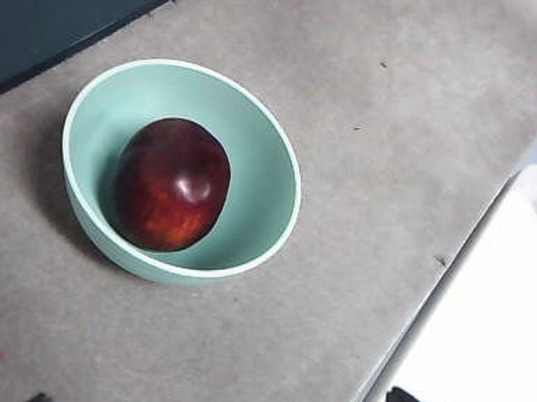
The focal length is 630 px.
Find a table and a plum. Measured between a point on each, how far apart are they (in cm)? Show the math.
Table: pixel (185, 381), depth ≈ 31.8 cm
Plum: pixel (170, 182), depth ≈ 29.7 cm
Gap in the image plane ≈ 9.8 cm
Depth gap = 31.8 - 29.7 = 2.1 cm
Distance = √(gap in the image plane² + depth gap²) = √(9.8² + 2.1²) = 10.0 cm
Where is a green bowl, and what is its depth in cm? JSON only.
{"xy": [269, 220], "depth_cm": 34.0}
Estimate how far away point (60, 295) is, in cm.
31.2
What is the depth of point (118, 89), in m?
0.33
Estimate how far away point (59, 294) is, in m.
0.31
